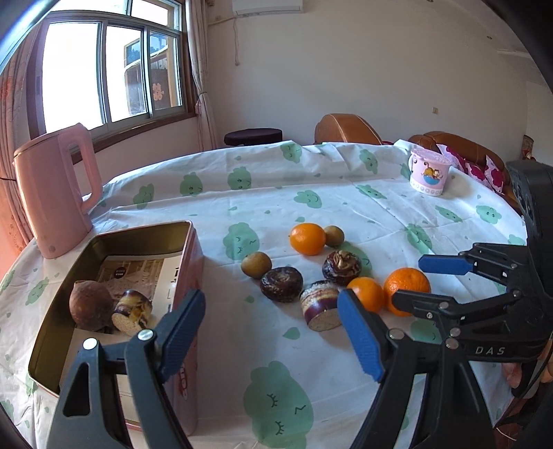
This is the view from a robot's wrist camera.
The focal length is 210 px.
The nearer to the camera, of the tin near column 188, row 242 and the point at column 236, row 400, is the point at column 236, row 400.
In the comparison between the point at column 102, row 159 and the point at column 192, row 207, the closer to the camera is the point at column 192, row 207.
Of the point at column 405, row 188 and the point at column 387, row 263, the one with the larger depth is the point at column 405, row 188.
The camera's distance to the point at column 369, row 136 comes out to 114.2 cm.
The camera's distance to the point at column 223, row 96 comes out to 203.5 cm.
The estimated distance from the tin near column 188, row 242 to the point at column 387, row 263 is 21.0 cm.
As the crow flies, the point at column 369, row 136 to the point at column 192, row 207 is 126.2 cm.
